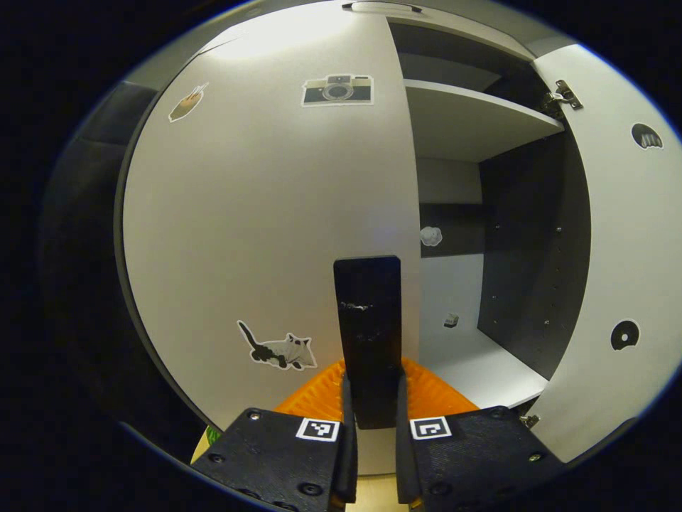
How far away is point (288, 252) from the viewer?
0.14 m

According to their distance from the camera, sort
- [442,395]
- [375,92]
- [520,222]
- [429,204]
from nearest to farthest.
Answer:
[442,395], [375,92], [520,222], [429,204]

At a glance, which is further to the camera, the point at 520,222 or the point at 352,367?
the point at 520,222

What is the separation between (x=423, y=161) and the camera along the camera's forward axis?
0.40 meters

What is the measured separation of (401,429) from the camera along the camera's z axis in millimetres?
60

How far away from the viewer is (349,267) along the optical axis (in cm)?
10.1

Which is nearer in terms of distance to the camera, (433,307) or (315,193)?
(315,193)

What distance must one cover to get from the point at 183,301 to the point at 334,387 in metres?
0.13

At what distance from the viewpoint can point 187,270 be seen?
0.14 meters

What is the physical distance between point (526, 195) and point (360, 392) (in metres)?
0.39

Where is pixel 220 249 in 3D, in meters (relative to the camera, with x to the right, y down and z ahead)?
(-0.080, -0.005, 0.135)

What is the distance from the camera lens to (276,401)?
15.4cm

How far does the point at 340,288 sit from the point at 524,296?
1.200ft

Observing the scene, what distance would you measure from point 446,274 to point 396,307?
0.39m

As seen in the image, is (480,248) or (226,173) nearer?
(226,173)

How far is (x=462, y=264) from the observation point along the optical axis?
43.4 cm

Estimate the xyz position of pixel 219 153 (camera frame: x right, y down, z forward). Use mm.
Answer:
(-87, -79, 127)

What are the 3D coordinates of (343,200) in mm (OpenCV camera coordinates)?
(1, -37, 130)

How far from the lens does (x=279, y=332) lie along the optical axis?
0.14 metres

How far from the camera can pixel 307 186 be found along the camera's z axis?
5.10 inches

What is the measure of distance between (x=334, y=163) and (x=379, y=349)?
122mm

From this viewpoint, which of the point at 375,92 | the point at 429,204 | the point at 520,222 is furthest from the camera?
the point at 429,204

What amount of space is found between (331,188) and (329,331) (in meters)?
0.10
